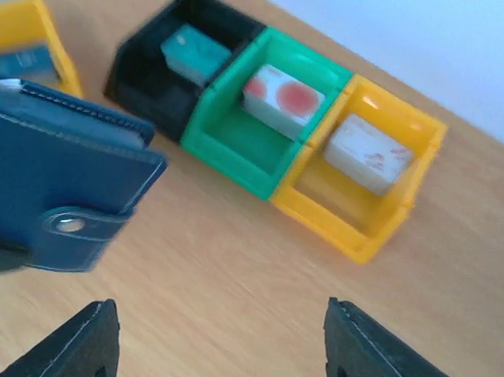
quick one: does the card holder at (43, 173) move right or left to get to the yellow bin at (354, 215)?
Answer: right
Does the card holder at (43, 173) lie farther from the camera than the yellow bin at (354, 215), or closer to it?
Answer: closer
